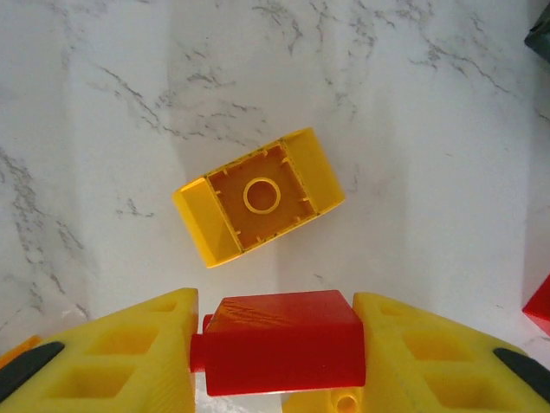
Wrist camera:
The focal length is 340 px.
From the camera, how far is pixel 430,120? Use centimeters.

15.2 centimeters from the camera.

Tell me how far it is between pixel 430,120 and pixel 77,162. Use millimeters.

About 153 millimeters.

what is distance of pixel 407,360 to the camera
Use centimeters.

About 6.1 centimeters.

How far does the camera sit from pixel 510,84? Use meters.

That's 0.156 meters.

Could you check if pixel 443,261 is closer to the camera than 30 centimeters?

Yes

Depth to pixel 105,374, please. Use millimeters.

The camera is 58 millimeters from pixel 105,374.

